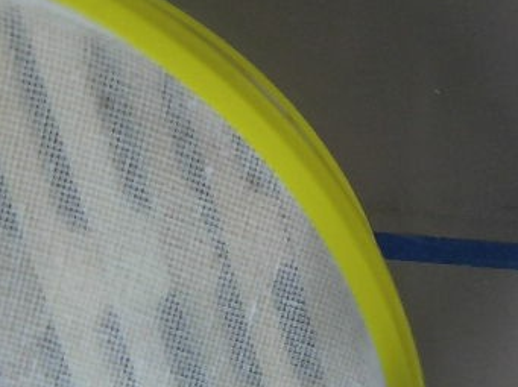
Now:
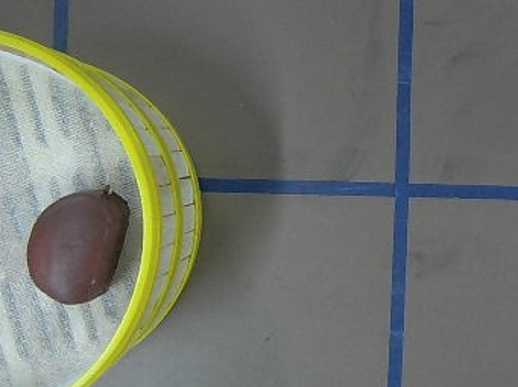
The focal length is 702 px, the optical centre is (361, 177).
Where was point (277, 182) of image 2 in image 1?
[492, 248]
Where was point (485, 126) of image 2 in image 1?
out of view
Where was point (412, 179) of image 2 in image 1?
out of view
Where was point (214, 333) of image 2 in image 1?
out of view
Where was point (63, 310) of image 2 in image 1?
out of view
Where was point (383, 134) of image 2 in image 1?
out of view
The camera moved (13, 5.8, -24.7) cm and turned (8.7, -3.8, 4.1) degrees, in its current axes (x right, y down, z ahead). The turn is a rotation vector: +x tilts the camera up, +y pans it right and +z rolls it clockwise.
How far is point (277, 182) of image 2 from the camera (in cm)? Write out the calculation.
Match in image 1: (492, 248)
Lens distortion: small
Without the rotation = (492, 248) rotated by (-8.7, 3.8, -4.1) degrees = (554, 348)
Disparity in x = 554 - 277 = 277 px
Pixels from centre = 554 - 361 = 193 px
Depth = (focal length * move right - pixels from centre * move ahead) / disparity = (702 * 13 - 193 * (-24.7)) / 277 = (9126 - (-4767.1)) / 277 = 13893.1 / 277 = 50.2 cm
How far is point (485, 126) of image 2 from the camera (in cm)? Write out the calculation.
Match in image 1: out of view, so can't triangulate
Depth ≈ 50.3 cm
